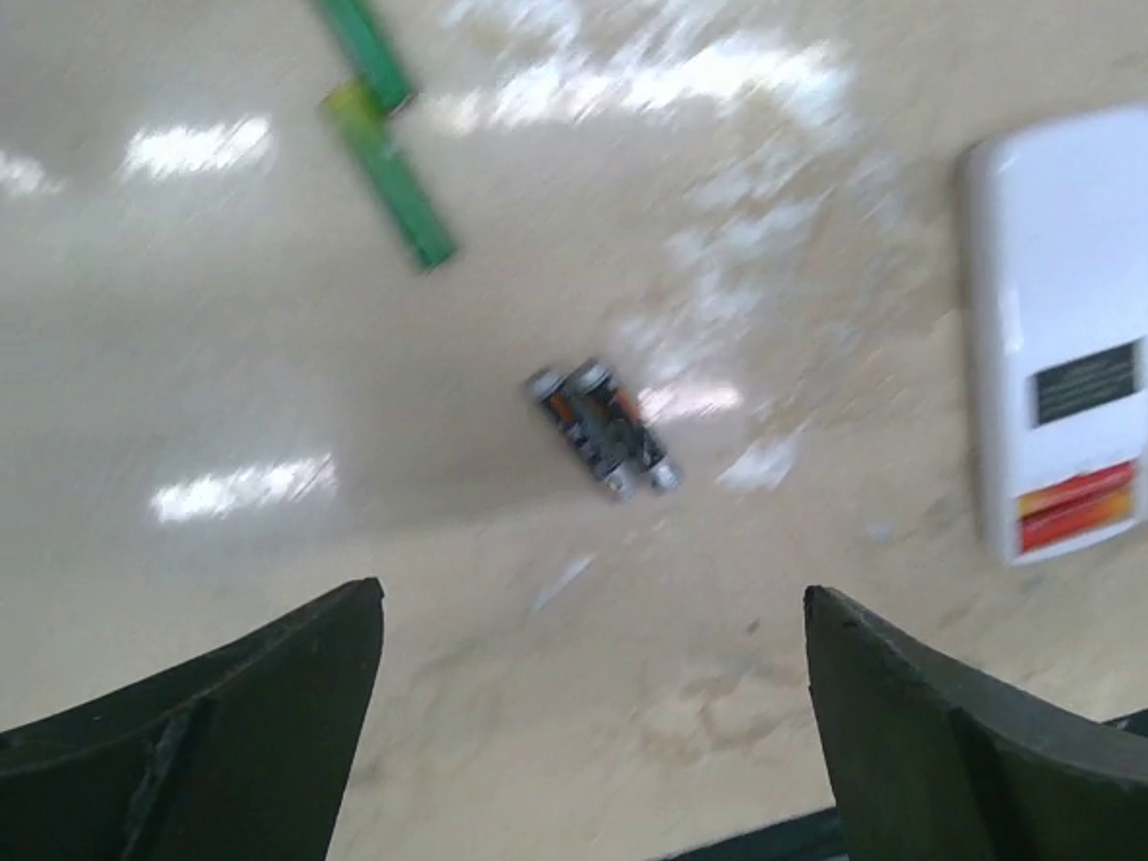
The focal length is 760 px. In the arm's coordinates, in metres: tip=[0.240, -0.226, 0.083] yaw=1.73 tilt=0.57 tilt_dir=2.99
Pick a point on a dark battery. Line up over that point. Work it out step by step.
Dark battery: pixel (574, 417)
Going straight down, the gripper lands at: (552, 484)
Offset right in the picture ≈ 0.006 m
Offset up in the picture ≈ 0.020 m
Picture right, in the arm's axes = (cos(yaw), sin(yaw)) = (cos(1.73), sin(1.73)) = (-0.159, 0.987)
Picture up, in the arm's axes = (-sin(yaw), cos(yaw)) = (-0.987, -0.159)
Move = offset right × picture right + offset up × picture up = 0.006 × (-0.159, 0.987) + 0.020 × (-0.987, -0.159) = (-0.021, 0.003) m
Target = tip + move = (0.240, -0.226) + (-0.021, 0.003) = (0.219, -0.223) m
Distance to move = √((-0.021)² + 0.003²) = 0.021 m
Lined up before the move (within 0.02 m)? 0.021 ≥ 0.02, so no
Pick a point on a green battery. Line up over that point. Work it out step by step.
Green battery: pixel (351, 111)
Going straight down, the gripper lands at: (552, 484)
Offset right in the picture ≈ -0.045 m
Offset up in the picture ≈ 0.094 m
Picture right, in the arm's axes = (cos(yaw), sin(yaw)) = (cos(1.73), sin(1.73)) = (-0.159, 0.987)
Picture up, in the arm's axes = (-sin(yaw), cos(yaw)) = (-0.987, -0.159)
Move = offset right × picture right + offset up × picture up = -0.045 × (-0.159, 0.987) + 0.094 × (-0.987, -0.159) = (-0.086, -0.059) m
Target = tip + move = (0.240, -0.226) + (-0.086, -0.059) = (0.154, -0.285) m
Distance to move = √((-0.086)² + (-0.059)²) = 0.104 m
Lined up before the move (within 0.02 m)? 0.104 ≥ 0.02, so no
